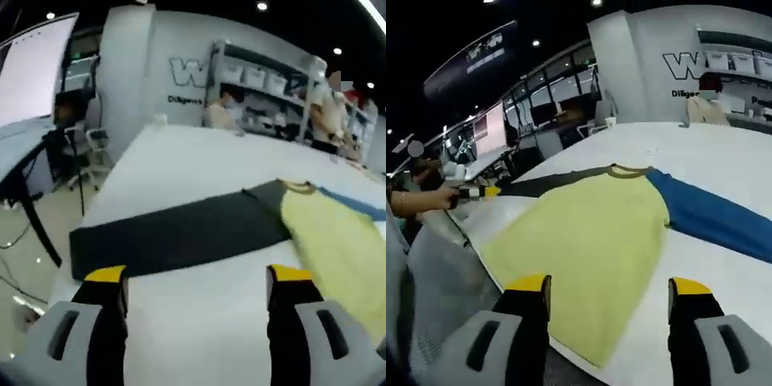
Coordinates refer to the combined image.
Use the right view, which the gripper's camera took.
Given the garment at (588,241) and point (516,218), return the one closer to the camera.
The garment at (588,241)
Where along the depth axis is point (577,139), counting from the camera?
2466 mm
What's the z-distance of point (711,86) from the camera?
926 mm
Is point (636,320) nearer to the camera than point (560,313), or the other way round?
Point (636,320)
From this vantage point, how far off is point (603,204)?
370 mm
How far are point (636,320) and the garment at (588,241) from each other?
162 mm
